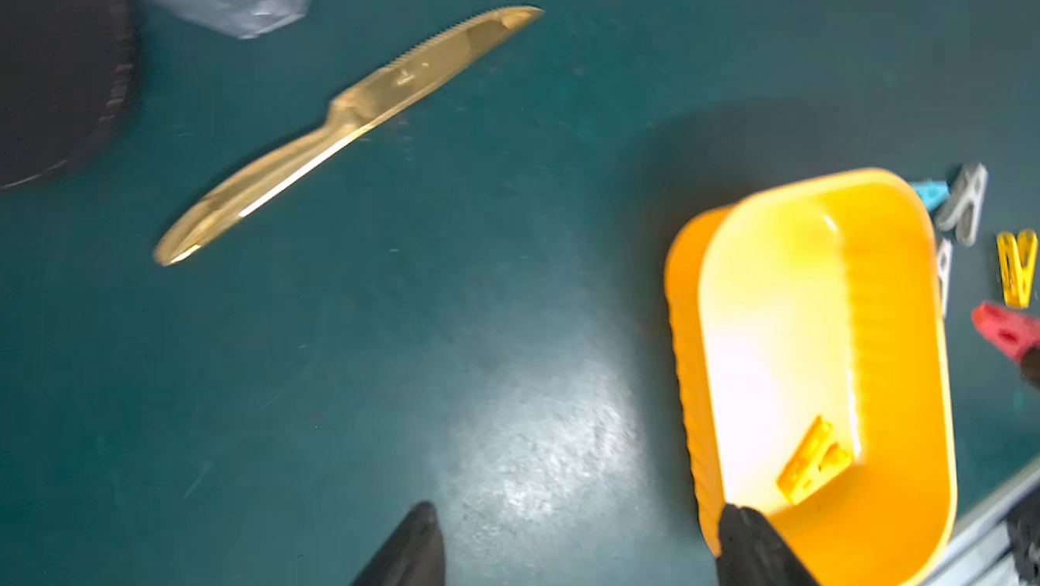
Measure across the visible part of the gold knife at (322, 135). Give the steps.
Actual size ≈ 20.7 cm
Edges: (155, 249), (512, 7)
Size in the image = √((512 − 155)² + (249 − 7)²) = 431 px
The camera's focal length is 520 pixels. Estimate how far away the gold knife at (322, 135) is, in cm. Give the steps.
Distance from the camera = focal length × actual size ÷ size in the image = 520 × 20.7 ÷ 431 = 25.0 cm
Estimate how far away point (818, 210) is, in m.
0.354
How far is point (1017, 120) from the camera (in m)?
0.424
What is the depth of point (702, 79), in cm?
32.9
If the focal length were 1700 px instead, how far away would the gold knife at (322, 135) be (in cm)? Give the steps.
Distance from the camera = focal length × actual size ÷ size in the image = 1700 × 20.7 ÷ 431 = 81.6 cm
